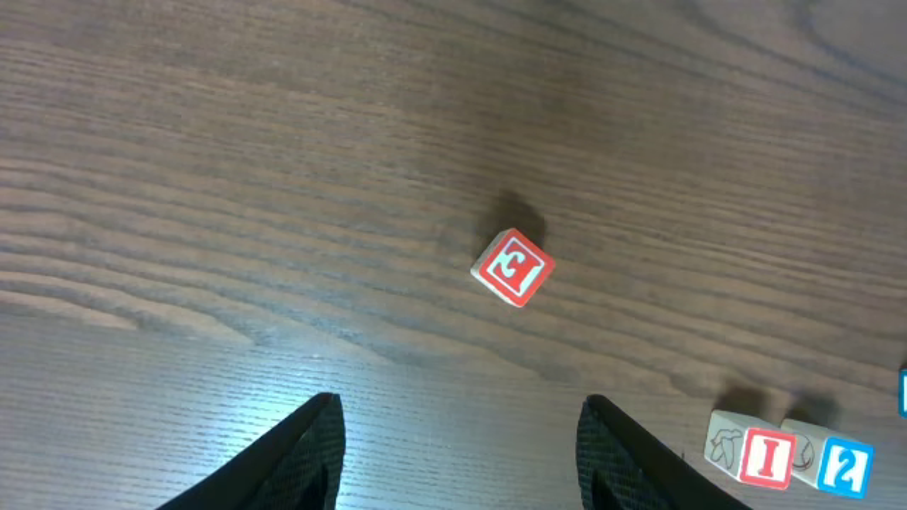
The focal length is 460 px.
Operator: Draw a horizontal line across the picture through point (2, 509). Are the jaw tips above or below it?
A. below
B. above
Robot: B
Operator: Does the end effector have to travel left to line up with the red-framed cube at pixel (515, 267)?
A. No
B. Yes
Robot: A
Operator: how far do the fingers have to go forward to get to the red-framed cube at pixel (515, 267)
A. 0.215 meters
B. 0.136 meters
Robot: B
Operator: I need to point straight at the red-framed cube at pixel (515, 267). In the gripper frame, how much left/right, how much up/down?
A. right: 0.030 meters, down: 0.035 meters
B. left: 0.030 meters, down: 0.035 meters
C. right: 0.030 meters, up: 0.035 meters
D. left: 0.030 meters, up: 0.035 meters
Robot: A
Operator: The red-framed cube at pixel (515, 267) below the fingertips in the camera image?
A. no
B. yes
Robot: A
